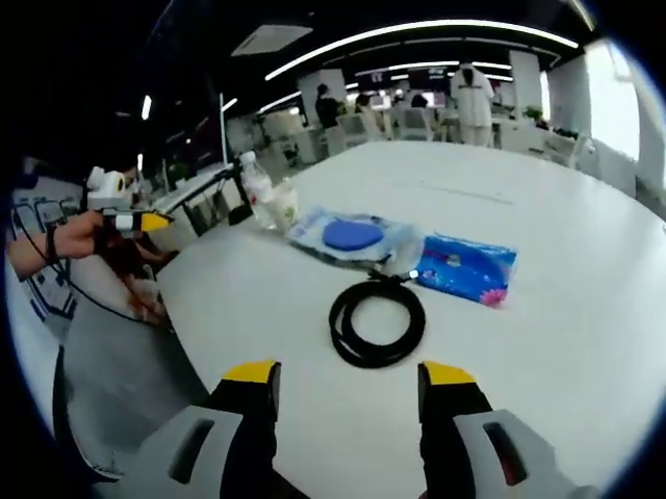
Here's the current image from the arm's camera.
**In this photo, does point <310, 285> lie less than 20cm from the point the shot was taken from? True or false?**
False

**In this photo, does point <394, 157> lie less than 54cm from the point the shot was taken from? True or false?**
False

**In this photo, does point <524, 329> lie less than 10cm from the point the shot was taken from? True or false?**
False

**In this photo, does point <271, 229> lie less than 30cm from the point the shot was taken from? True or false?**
False

